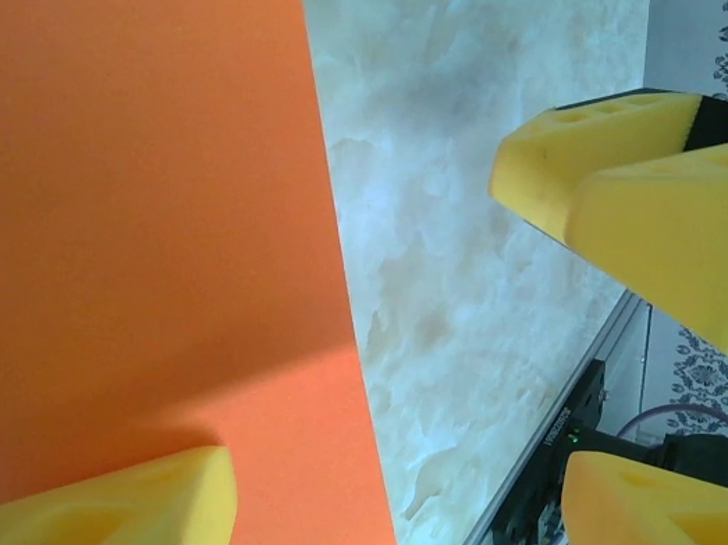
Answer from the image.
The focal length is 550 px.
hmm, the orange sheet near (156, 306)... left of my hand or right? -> Relative to the gripper, the orange sheet near (156, 306) is on the left.
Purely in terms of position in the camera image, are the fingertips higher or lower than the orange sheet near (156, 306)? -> The fingertips are lower in the camera image.
